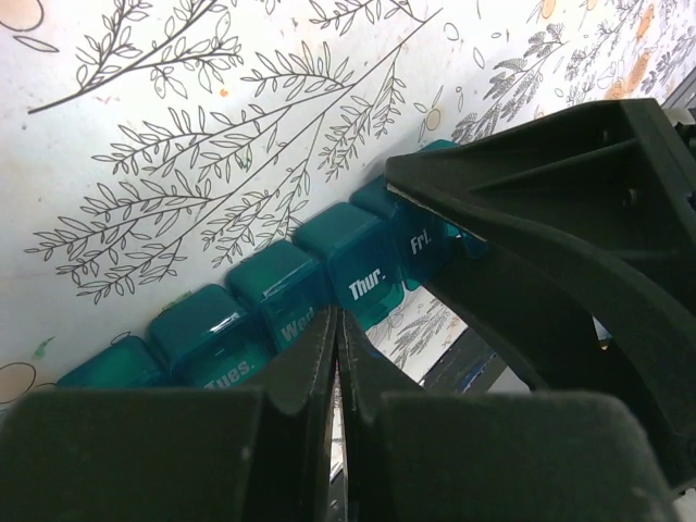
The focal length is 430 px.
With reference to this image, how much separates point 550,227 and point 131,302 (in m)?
0.121

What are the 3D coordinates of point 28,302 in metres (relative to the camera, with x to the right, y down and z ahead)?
(-0.079, 0.010, 0.107)

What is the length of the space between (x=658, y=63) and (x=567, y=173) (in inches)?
11.97

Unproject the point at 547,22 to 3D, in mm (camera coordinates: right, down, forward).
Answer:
(102, -119, 207)

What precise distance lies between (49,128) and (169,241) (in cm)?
4.2

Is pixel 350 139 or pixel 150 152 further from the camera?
pixel 350 139

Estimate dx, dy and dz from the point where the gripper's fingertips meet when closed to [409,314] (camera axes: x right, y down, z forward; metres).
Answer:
(0.041, 0.010, 0.090)

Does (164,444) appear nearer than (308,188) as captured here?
Yes

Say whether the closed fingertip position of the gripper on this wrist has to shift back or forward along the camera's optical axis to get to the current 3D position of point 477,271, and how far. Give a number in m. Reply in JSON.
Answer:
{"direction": "forward", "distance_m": 0.028}

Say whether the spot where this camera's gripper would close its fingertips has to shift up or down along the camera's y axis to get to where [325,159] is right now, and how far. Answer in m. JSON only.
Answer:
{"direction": "up", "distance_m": 0.055}

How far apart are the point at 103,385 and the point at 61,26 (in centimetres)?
8.7

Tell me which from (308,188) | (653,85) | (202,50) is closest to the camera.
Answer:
(202,50)

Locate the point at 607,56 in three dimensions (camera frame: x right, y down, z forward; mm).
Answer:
(170, -132, 267)

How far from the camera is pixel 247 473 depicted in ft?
0.103

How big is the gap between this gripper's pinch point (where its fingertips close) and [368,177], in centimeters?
5.8

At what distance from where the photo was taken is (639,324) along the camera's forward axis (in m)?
0.094

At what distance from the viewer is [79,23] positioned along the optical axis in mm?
90

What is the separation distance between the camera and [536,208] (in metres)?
0.129

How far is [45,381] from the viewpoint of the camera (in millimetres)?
118

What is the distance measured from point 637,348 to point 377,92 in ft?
0.373

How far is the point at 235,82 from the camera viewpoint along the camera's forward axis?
0.118 meters

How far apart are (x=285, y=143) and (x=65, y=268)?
2.86 inches

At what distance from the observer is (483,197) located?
136 mm

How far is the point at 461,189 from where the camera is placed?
0.462ft

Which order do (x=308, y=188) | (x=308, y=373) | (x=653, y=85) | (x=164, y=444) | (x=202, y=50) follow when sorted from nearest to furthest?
(x=164, y=444) → (x=308, y=373) → (x=202, y=50) → (x=308, y=188) → (x=653, y=85)

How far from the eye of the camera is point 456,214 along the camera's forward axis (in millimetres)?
136

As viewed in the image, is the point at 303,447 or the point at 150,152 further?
the point at 150,152
